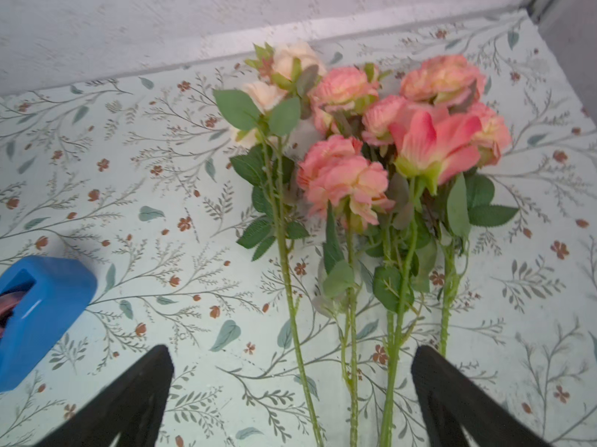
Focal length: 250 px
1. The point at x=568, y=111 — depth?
Roughly 12.1 inches
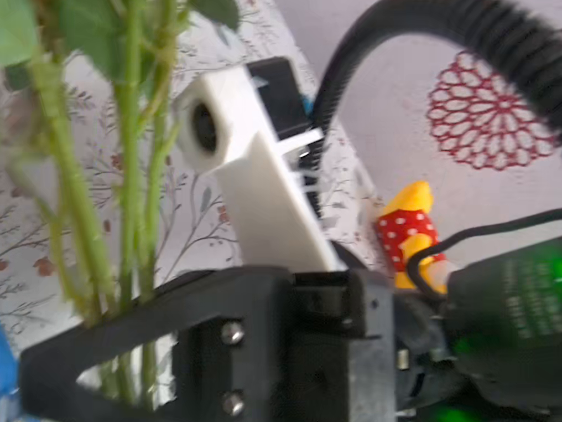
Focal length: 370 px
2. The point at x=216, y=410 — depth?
Roughly 4.6 inches
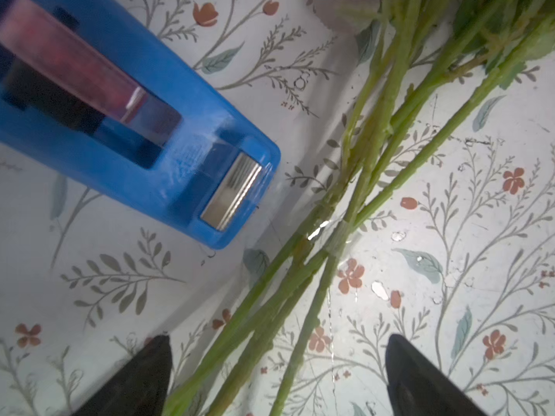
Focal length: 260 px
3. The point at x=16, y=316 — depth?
Roughly 4.8 inches
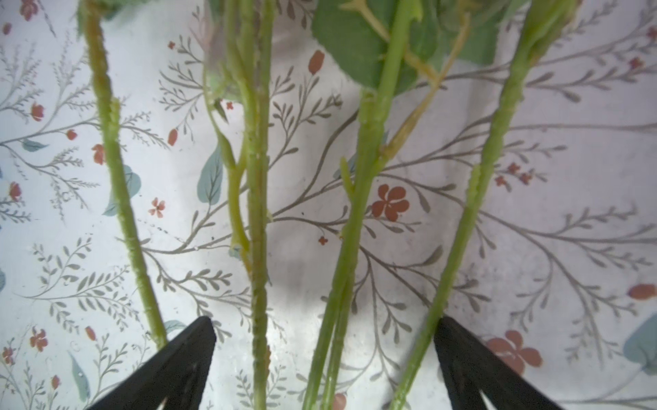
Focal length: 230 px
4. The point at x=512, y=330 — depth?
Roughly 3.7 inches
